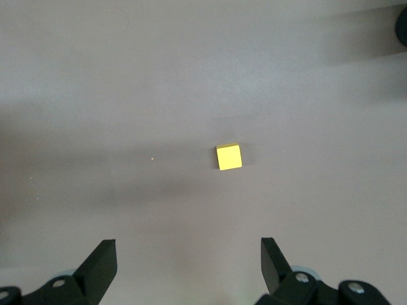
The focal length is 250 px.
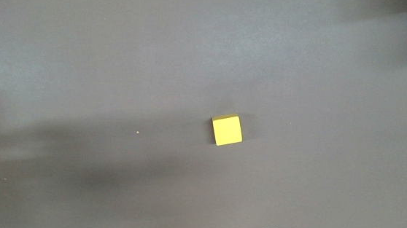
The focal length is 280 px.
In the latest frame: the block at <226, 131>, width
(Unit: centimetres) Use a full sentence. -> The estimated width of the block at <226, 131> is 5.3cm.
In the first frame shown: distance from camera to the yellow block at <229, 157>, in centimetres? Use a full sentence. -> The yellow block at <229, 157> is at a depth of 54.3cm.
